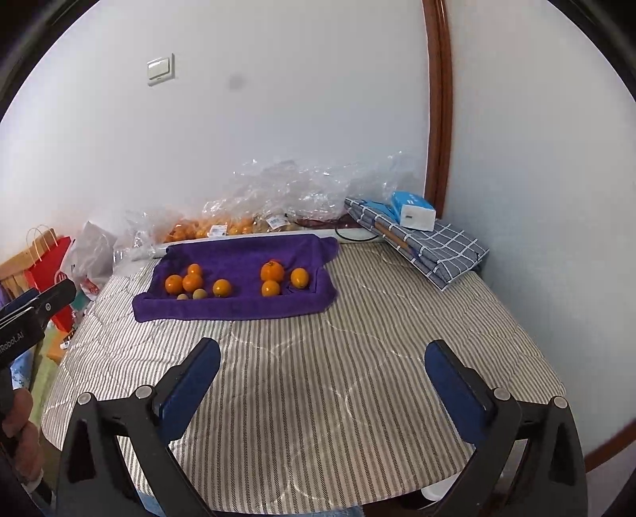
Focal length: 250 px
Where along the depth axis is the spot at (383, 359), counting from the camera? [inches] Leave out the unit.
12.2
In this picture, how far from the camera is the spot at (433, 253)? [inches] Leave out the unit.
16.9
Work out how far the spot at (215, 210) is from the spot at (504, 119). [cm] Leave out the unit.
77.2
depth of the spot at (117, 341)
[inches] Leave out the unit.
12.3
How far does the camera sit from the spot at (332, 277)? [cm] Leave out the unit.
46.7
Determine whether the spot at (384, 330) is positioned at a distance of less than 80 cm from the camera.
yes
